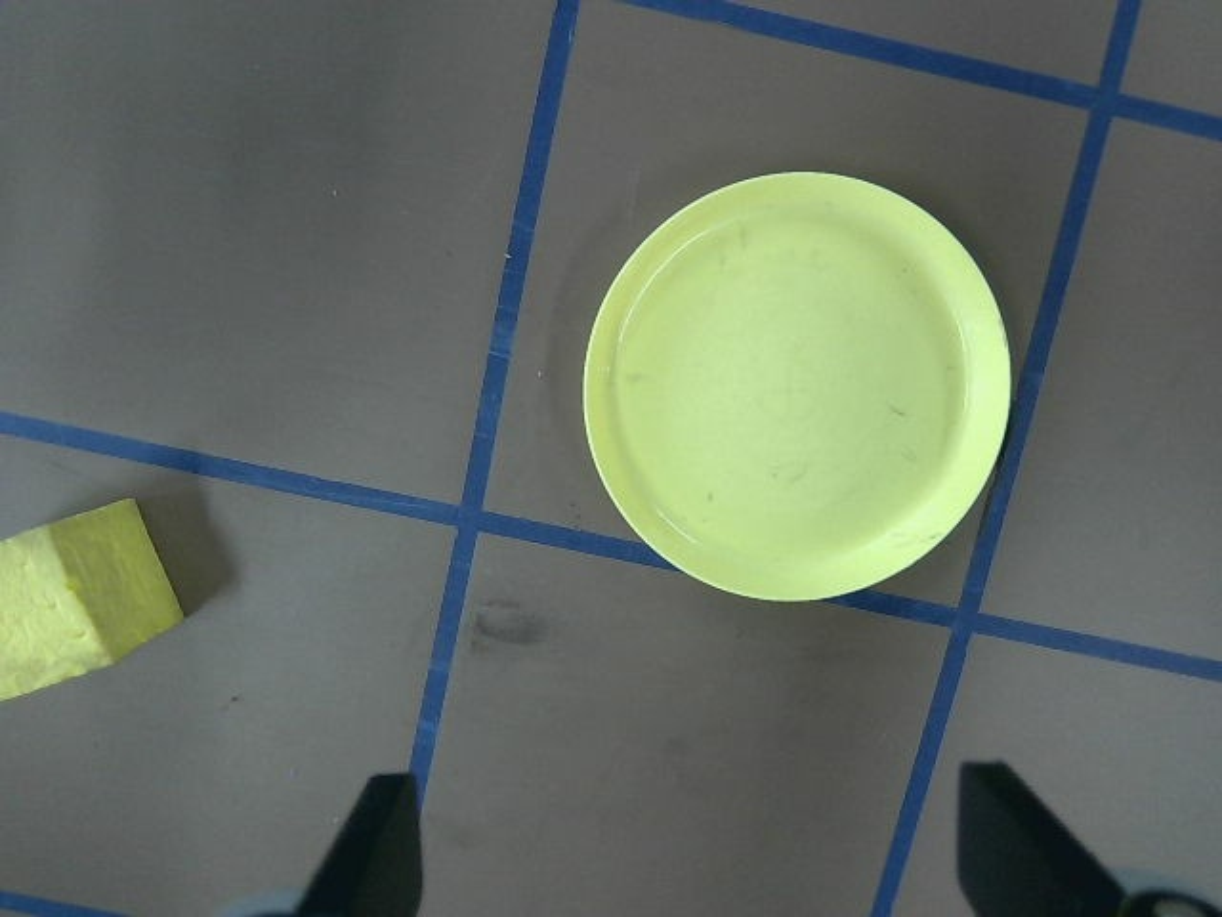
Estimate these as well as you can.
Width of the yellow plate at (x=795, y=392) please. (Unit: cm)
18.4
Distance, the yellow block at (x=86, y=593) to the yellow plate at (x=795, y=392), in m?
0.308
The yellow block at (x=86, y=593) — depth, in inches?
14.0
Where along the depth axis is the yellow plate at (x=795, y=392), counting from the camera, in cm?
39.4
